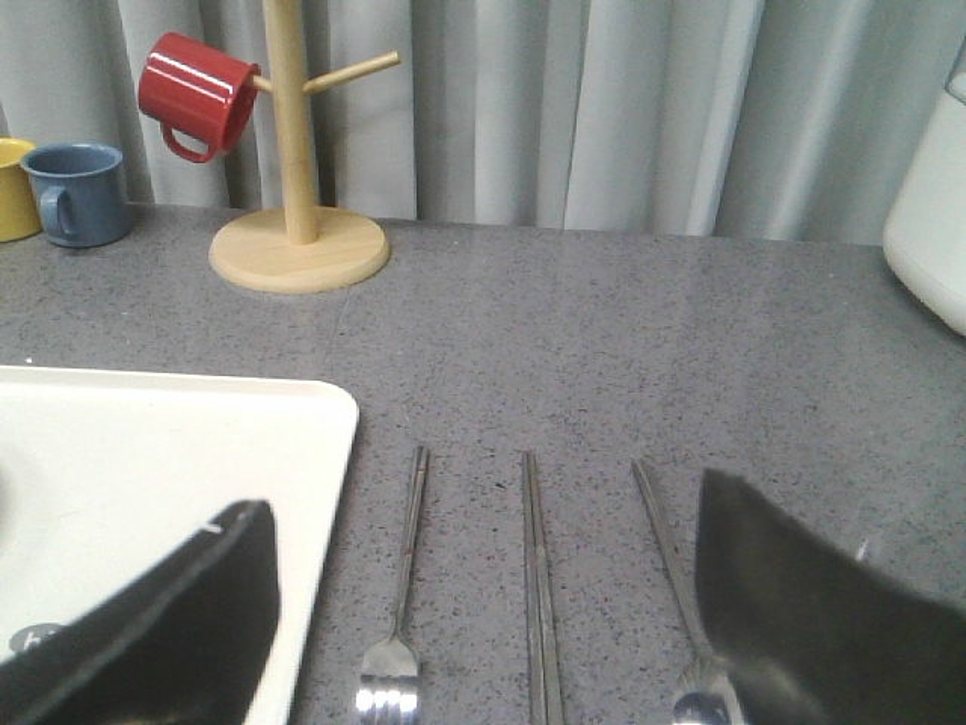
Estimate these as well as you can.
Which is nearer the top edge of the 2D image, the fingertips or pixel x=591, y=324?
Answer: Pixel x=591, y=324
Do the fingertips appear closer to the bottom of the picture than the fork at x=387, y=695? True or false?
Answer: False
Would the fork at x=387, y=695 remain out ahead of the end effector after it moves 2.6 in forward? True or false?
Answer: True
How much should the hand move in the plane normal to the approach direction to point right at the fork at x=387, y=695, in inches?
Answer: Left: 1.7 in, down: 7.0 in
